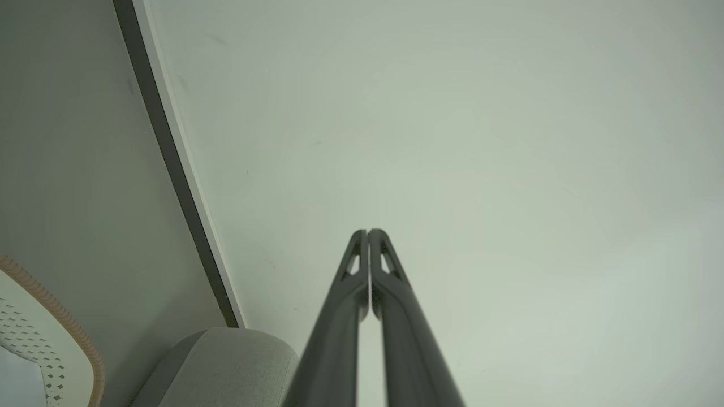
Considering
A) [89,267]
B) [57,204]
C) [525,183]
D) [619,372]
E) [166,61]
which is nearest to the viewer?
[57,204]

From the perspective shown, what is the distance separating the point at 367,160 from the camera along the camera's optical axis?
25.60 inches

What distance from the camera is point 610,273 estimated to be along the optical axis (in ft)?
2.550

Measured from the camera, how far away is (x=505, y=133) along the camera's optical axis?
1.998 ft

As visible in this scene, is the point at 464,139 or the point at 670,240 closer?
the point at 464,139

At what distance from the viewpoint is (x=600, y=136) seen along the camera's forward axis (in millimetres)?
599

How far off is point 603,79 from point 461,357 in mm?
932

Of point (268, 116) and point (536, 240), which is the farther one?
point (536, 240)

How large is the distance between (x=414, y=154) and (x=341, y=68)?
0.242m

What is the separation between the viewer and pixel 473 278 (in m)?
0.817

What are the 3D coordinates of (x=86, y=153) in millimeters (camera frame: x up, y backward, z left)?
(111, -468, 494)

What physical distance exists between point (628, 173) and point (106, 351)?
3.913 ft

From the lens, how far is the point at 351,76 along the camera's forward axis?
1.846ft

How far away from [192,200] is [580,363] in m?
1.412

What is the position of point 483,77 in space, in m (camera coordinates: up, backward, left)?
(0.282, -0.556, -0.245)

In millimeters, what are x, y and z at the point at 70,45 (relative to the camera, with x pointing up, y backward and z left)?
(285, -427, 490)

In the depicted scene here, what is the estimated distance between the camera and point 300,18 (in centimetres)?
51.6

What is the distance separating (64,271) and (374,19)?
27.63 inches

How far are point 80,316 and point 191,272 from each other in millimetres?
315

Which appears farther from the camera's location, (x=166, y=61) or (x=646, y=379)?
(x=646, y=379)

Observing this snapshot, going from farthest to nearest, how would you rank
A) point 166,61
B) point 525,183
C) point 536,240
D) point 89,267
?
point 536,240 > point 525,183 > point 166,61 > point 89,267

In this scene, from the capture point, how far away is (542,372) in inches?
40.58

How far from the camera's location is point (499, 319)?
895 millimetres
